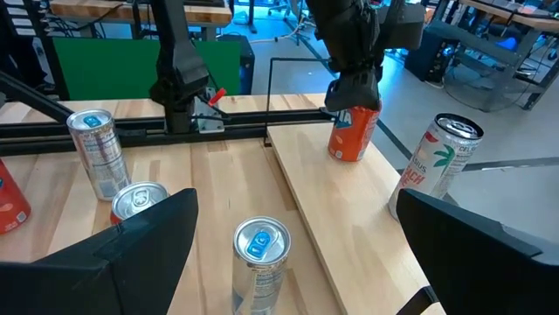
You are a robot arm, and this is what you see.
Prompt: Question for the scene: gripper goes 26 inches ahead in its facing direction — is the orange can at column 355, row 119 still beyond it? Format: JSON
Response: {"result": false}

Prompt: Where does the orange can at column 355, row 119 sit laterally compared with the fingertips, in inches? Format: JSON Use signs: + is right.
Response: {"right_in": 4.4}

